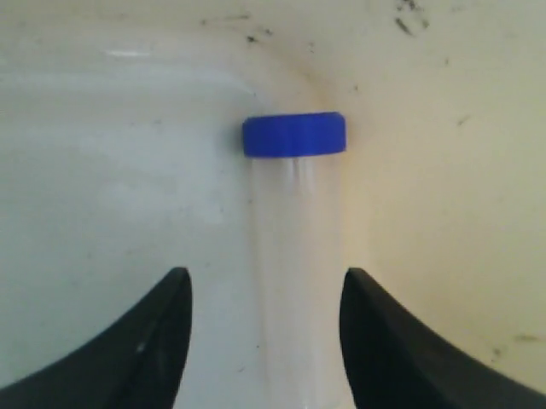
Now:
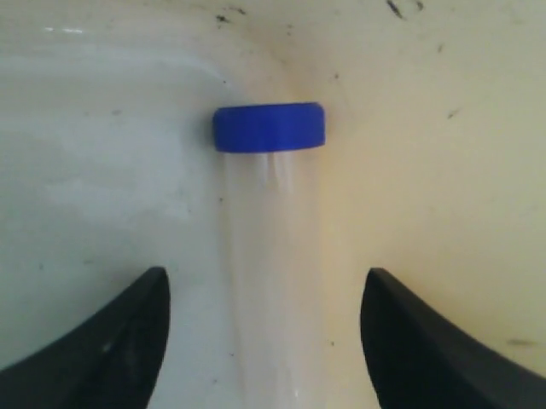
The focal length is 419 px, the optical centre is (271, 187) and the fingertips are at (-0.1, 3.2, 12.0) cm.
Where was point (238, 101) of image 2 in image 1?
[266, 112]
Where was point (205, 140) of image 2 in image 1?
[235, 147]
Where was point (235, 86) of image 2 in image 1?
[263, 98]
